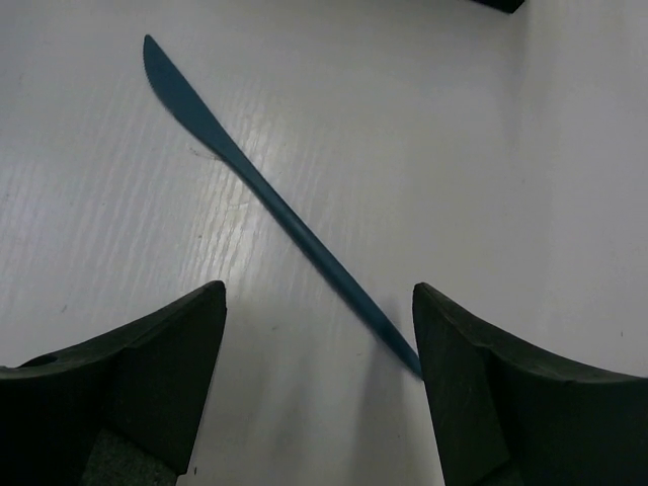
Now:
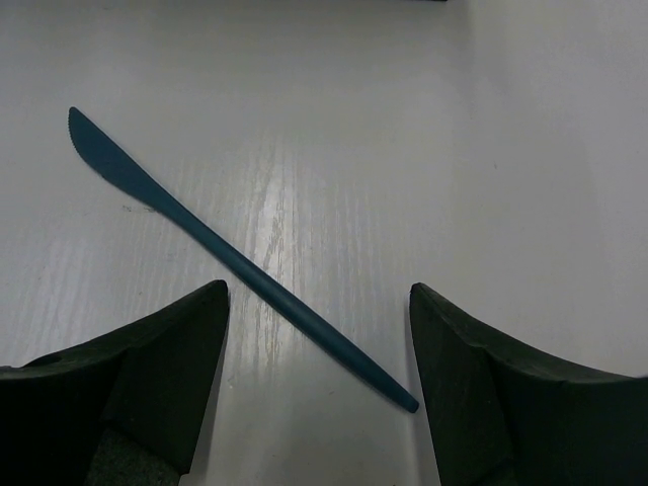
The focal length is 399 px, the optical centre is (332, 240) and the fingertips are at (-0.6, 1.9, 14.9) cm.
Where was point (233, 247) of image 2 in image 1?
[287, 206]
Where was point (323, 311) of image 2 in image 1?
[359, 279]
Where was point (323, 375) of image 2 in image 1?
[353, 338]
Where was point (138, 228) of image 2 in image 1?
[202, 172]
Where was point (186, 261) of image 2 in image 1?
[244, 212]
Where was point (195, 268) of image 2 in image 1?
[251, 220]
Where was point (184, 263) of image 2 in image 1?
[242, 214]
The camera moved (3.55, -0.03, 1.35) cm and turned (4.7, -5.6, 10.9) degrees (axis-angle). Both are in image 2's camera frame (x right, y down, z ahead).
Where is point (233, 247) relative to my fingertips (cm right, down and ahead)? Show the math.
Same point in image 1: (287, 206)
Lens distortion: small
With the camera's turn undone = (287, 206) rotated by (-4.7, 5.6, -10.9) degrees = (324, 244)
Disparity in x = 324 - 233 = 91 px
Pixels from centre = 324 - 332 = -8 px
Depth = (focal length · move right - pixels from centre · move ahead) / disparity = (399 · 3.55 - (-8) · 1.35) / 91 = (1416.45 - (-10.8)) / 91 = 1427.25 / 91 = 15.7 cm
Right of the camera = (x - centre x) · depth / focal length = (233 - 332) · 15.7 / 399 = -3.9 cm
Down from the camera = (y - centre y) · depth / focal length = (247 - 240) · 15.7 / 399 = 0.3 cm
From the fingertips = (right, down, depth) - fingertips = (-3.9, 0.3, 15.7) - (-0.6, 1.9, 14.9) = (-3.3, -1.6, 0.8) cm
Between the fingers? no
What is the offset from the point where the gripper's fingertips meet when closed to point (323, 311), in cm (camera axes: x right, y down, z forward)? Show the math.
Same point in image 1: (359, 279)
Lens distortion: small
With the camera's turn undone = (359, 279) rotated by (-4.7, 5.6, -10.9) degrees = (409, 303)
Disparity in x = 409 - 323 = 86 px
Pixels from centre = 409 - 332 = 77 px
Depth = (focal length · move right - pixels from centre · move ahead) / disparity = (399 · 3.55 - 77 · 1.35) / 86 = (1416.45 - 103.95) / 86 = 1312.5 / 86 = 15.3 cm
Right of the camera = (x - centre x) · depth / focal length = (323 - 332) · 15.3 / 399 = -0.3 cm
Down from the camera = (y - centre y) · depth / focal length = (311 - 240) · 15.3 / 399 = 2.7 cm
From the fingertips = (right, down, depth) - fingertips = (-0.3, 2.7, 15.3) - (-0.6, 1.9, 14.9) = (0.3, 0.8, 0.4) cm
Between the fingers? yes
